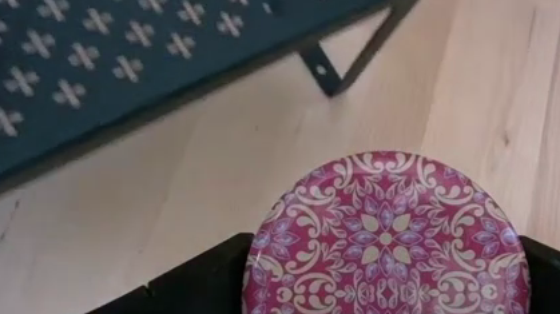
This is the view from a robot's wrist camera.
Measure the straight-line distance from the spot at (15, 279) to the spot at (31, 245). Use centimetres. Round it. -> Around 2 centimetres.
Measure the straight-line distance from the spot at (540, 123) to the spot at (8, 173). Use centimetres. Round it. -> Around 33 centimetres.
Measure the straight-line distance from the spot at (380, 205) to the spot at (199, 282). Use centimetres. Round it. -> Around 4 centimetres.
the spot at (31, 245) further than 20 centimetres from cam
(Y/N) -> Y.
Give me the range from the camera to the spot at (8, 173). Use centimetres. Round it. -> Roughly 12 centimetres.
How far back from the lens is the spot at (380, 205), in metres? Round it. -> Close to 0.09 metres.
